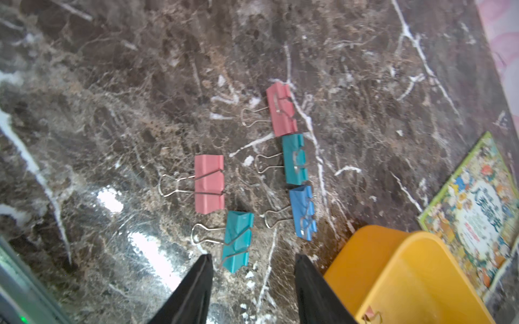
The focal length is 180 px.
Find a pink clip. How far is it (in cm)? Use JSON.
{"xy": [278, 92], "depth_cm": 18.5}
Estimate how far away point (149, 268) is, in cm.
16.7
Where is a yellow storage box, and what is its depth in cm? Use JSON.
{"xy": [424, 281], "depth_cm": 25.2}
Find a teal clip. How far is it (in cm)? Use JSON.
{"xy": [240, 220], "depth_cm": 17.5}
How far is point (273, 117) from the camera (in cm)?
19.6
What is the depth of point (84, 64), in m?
0.154
